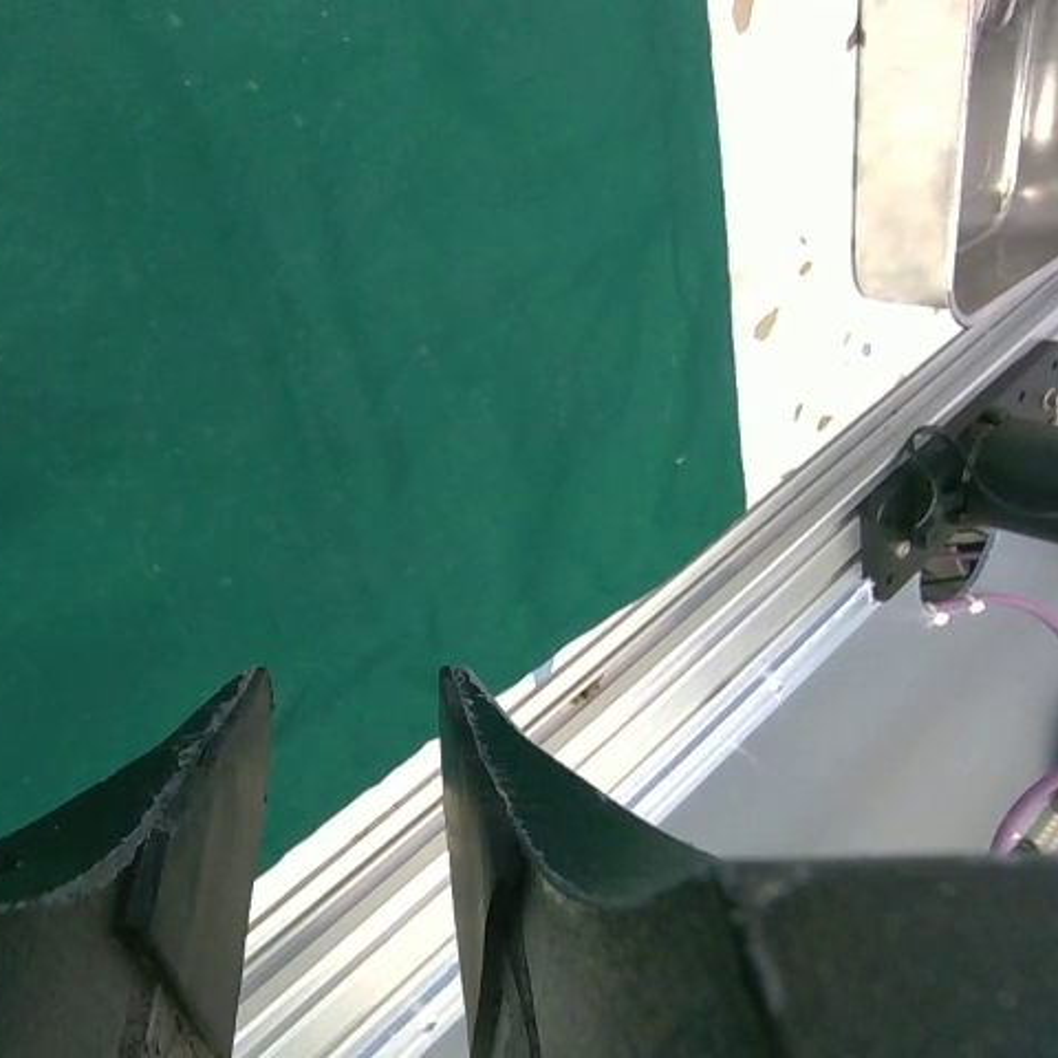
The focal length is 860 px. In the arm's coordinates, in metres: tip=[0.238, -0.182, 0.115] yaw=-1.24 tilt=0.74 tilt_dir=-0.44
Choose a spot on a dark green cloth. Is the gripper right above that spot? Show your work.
Dark green cloth: at (148, 347)
Where the gripper would land: (161, 519)
Gap right in the picture: about 0.000 m
Gap up in the picture: about 0.046 m
Picture right, in the arm's axes = (cos(yaw), sin(yaw)) = (cos(-1.24), sin(-1.24)) = (0.325, -0.946)
Picture up, in the arm's axes = (-sin(yaw), cos(yaw)) = (0.946, 0.325)
Move = gap right * picture right + gap up * picture up = 0.000 * (0.325, -0.946) + 0.046 * (0.946, 0.325) = (0.044, 0.015) m
New position = tip + move = (0.238, -0.182) + (0.044, 0.015) = (0.282, -0.167) m
Distance to move = sqrt(0.044^2 + 0.015^2) = 0.046 m
Lined up (within 0.02 m)? 0.046 >= 0.02, so no
